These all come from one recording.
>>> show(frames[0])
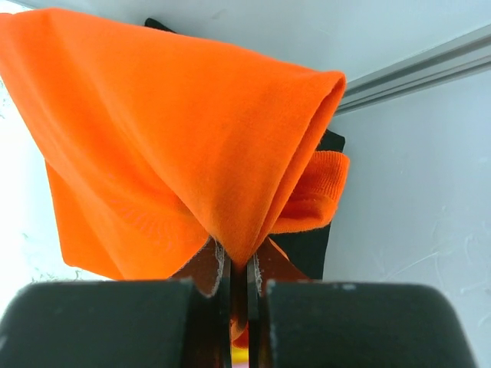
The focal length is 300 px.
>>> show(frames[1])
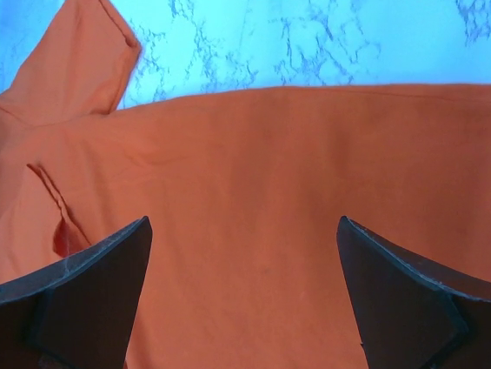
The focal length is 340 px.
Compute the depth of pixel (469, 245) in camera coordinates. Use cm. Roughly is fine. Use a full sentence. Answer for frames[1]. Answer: The distance between the lens and pixel (469, 245) is 17 centimetres.
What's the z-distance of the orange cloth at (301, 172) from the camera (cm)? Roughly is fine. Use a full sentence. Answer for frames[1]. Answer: The orange cloth at (301, 172) sits 22 centimetres from the camera.
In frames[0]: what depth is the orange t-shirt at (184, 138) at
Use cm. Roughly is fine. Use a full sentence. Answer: The range from the camera to the orange t-shirt at (184, 138) is 12 centimetres.
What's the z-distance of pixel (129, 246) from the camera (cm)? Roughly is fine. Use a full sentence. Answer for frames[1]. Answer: Relative to the camera, pixel (129, 246) sits at a depth of 12 centimetres.
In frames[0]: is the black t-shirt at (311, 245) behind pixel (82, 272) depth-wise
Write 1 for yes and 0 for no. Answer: 1
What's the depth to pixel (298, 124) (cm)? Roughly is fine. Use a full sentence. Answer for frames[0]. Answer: The depth of pixel (298, 124) is 10 centimetres.
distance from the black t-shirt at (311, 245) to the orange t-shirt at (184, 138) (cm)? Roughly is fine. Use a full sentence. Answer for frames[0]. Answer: The 3D distance between the black t-shirt at (311, 245) and the orange t-shirt at (184, 138) comes to 28 centimetres.
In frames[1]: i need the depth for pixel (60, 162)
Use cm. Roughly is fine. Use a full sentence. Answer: The depth of pixel (60, 162) is 35 centimetres.
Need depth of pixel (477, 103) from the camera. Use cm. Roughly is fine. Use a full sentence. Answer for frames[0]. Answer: Along the camera's viewing axis, pixel (477, 103) is 29 centimetres out.
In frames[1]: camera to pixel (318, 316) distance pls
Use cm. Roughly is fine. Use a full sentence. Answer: Judging by eye, pixel (318, 316) is 20 centimetres from the camera.
